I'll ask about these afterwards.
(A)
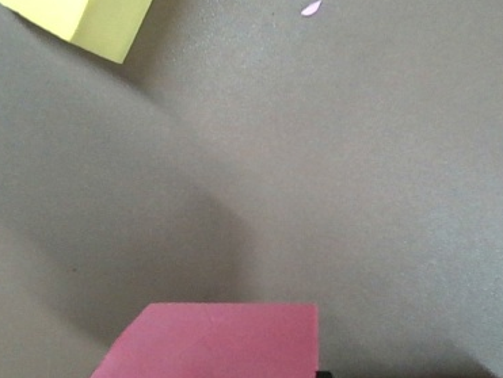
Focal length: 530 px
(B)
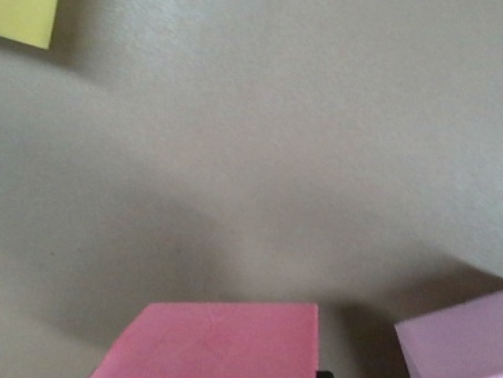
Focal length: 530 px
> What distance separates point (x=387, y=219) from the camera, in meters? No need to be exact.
roughly 0.24 m
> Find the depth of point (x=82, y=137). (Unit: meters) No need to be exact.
roughly 0.24 m
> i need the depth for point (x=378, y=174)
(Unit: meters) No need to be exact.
roughly 0.23 m
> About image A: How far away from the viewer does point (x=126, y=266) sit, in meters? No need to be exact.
roughly 0.23 m
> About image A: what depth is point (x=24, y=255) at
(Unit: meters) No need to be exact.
roughly 0.23 m
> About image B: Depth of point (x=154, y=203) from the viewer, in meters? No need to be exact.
roughly 0.24 m
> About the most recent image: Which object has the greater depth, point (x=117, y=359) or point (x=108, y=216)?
point (x=108, y=216)
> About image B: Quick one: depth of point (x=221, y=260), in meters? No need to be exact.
roughly 0.24 m
